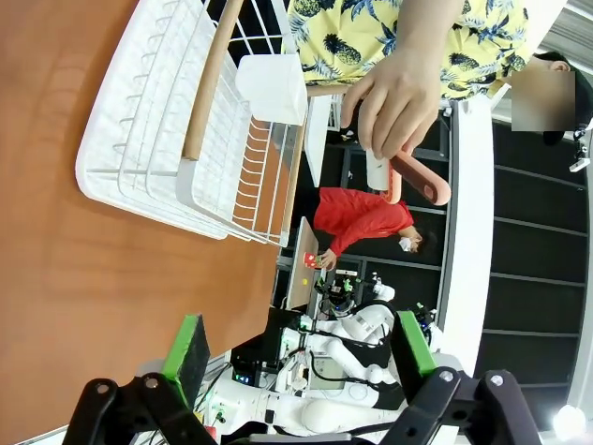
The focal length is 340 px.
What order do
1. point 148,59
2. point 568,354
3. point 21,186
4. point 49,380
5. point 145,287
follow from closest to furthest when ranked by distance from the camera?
point 21,186
point 49,380
point 148,59
point 145,287
point 568,354

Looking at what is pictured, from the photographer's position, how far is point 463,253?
4.19 m

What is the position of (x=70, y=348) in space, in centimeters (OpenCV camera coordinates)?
(-23.0, 12.8, 27.6)

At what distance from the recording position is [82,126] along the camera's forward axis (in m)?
0.27

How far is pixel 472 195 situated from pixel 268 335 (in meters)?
3.72

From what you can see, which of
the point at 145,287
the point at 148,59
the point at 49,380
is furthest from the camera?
the point at 145,287

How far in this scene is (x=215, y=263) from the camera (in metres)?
0.65

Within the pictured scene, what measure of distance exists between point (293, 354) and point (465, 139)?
413.0 centimetres

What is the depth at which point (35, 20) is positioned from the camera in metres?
0.18

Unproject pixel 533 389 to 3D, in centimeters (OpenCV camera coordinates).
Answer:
(341.3, 238.1, 361.1)

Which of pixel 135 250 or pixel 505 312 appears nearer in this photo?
pixel 135 250

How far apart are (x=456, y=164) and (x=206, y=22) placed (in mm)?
4904

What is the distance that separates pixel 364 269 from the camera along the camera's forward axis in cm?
462.3

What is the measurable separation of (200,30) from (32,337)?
463 mm

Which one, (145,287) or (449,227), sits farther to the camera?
(449,227)

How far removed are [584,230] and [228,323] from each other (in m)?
5.67

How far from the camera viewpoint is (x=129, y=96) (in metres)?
0.33

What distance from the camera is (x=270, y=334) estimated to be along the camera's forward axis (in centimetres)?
198.9

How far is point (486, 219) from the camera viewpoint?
423.9 centimetres

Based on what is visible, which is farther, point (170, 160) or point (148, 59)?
point (170, 160)

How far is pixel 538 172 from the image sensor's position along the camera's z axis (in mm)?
4353

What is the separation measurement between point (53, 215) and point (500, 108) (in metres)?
6.00

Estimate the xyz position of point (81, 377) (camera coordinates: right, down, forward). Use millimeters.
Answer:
(-232, 166, 289)
